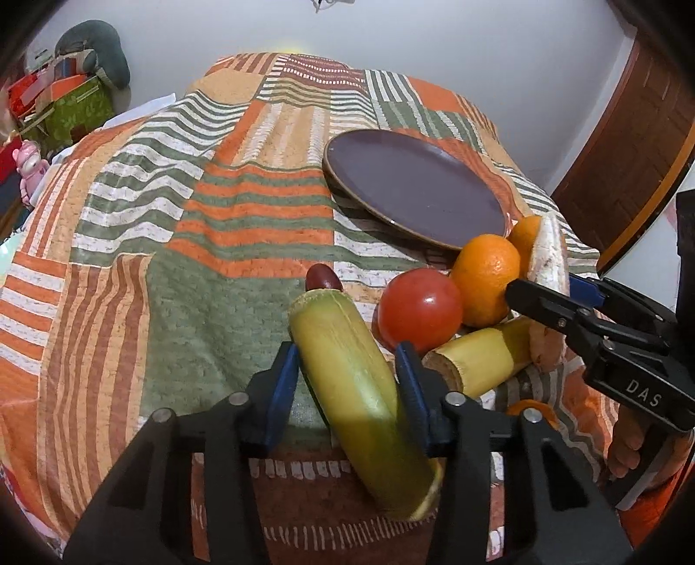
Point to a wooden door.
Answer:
(629,130)

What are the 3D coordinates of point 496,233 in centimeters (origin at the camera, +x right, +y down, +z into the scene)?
(14.0, -4.5, 22.3)

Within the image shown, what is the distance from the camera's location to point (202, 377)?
0.097 meters

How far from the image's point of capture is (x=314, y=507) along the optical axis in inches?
3.09

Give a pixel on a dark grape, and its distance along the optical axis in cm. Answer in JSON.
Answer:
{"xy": [322, 275], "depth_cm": 15.1}

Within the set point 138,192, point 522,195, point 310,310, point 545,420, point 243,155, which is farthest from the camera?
point 522,195

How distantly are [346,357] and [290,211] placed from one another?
0.125m

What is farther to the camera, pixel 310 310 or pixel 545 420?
pixel 310 310

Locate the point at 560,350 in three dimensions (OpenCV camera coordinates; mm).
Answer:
(121, 40, 114)

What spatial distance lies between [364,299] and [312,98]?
1.205 ft

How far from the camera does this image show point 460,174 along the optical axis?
0.925 ft

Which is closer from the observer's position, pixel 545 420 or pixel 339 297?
pixel 545 420

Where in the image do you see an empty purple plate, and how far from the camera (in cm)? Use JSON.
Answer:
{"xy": [417, 186], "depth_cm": 24.8}

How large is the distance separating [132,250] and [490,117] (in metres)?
1.780

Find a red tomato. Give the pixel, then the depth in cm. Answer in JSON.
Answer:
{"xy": [419, 311], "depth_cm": 13.0}

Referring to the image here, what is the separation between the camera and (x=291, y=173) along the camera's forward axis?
0.710 ft

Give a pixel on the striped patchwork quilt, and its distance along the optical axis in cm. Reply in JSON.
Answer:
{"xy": [196, 217], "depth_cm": 16.7}

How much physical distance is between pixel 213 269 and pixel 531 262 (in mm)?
189

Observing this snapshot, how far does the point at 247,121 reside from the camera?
0.255 m

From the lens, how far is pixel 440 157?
0.944 ft

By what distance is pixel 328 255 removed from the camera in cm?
17.3

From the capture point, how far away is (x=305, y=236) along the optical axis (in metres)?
0.178
